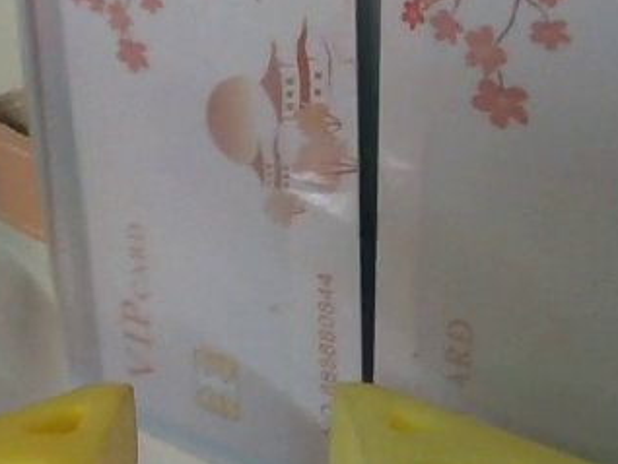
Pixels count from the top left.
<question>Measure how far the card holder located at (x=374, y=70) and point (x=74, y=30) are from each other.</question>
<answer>~2.5 inches.</answer>
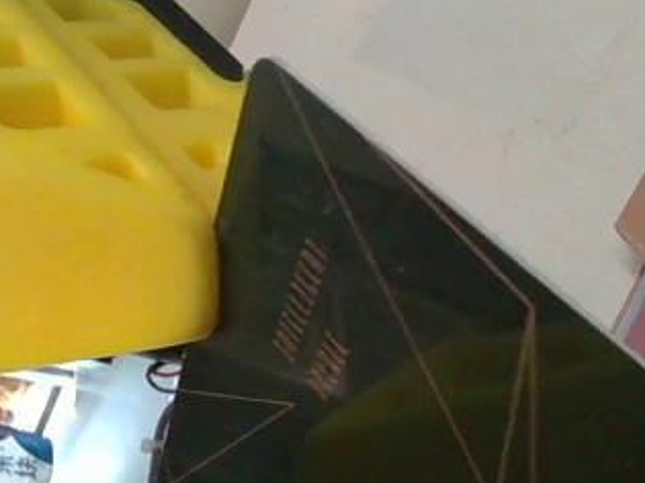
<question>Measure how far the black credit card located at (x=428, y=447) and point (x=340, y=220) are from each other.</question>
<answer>~0.9 inches.</answer>
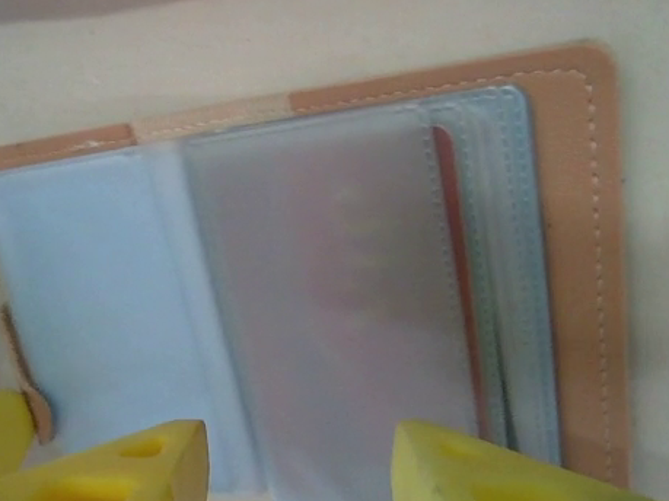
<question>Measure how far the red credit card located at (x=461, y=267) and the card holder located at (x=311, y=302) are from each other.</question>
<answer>~1.3 inches.</answer>
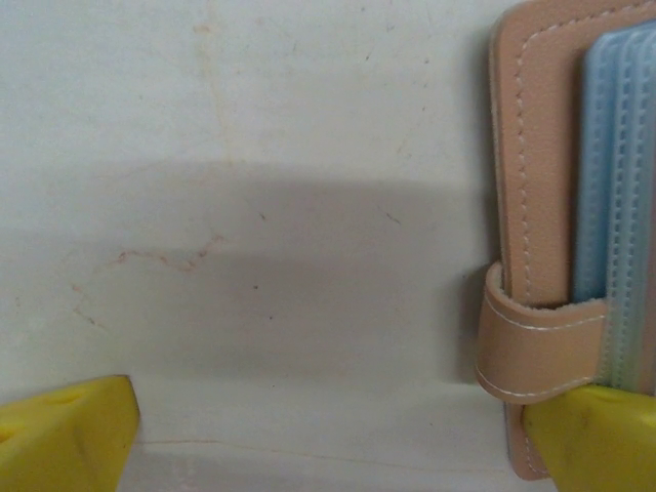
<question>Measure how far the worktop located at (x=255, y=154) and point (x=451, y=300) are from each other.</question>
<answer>~1.9 inches.</answer>
